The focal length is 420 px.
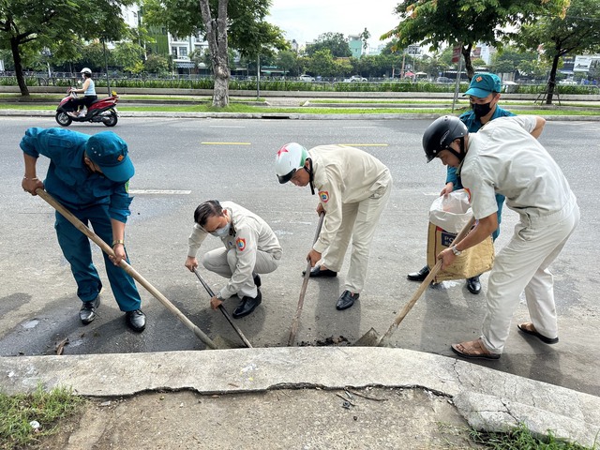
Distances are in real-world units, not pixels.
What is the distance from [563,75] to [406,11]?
5551cm

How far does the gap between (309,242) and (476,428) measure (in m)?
2.81

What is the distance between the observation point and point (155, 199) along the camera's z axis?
5.84 m

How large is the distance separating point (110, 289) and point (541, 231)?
3.35 metres

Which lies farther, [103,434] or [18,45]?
[18,45]

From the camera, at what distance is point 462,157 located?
2.54 m

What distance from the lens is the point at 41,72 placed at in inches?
1670

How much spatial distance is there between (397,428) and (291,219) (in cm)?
339

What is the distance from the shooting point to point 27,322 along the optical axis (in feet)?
10.5

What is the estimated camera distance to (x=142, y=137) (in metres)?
10.1

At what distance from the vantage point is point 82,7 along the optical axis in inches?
720

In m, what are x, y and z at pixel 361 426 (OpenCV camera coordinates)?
(0.30, 0.98, 2.06)

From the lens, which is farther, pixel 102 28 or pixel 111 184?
pixel 102 28

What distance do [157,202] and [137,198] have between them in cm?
34

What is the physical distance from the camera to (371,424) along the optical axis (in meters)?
2.08

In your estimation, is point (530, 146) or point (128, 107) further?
point (128, 107)

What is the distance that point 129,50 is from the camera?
118 feet

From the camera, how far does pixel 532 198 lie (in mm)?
2484

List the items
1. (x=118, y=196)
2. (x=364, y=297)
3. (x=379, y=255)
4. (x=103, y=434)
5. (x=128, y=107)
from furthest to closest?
(x=128, y=107), (x=379, y=255), (x=364, y=297), (x=118, y=196), (x=103, y=434)

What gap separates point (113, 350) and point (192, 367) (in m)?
0.91

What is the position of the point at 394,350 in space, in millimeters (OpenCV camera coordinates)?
(578, 767, 2598)

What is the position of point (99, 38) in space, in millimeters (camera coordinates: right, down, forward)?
(-9550, -8879, 20219)

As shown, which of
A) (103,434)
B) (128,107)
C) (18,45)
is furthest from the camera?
(18,45)
